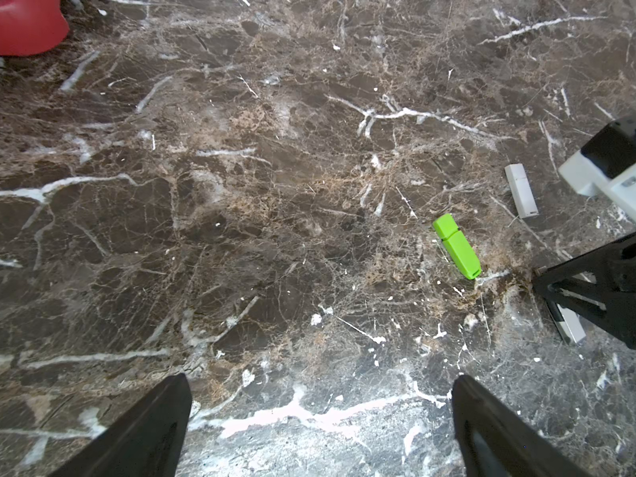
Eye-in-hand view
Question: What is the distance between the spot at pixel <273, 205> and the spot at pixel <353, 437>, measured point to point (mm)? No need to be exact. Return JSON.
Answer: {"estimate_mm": 181}

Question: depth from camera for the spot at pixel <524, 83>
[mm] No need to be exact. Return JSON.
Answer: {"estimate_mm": 333}

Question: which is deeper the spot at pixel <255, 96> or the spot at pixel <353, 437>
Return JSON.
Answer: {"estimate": "spot at pixel <255, 96>"}

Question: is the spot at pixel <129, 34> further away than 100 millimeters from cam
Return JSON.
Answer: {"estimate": true}

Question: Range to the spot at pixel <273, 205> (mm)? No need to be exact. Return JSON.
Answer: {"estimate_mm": 224}

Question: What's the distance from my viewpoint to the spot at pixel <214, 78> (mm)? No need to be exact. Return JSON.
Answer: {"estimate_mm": 236}

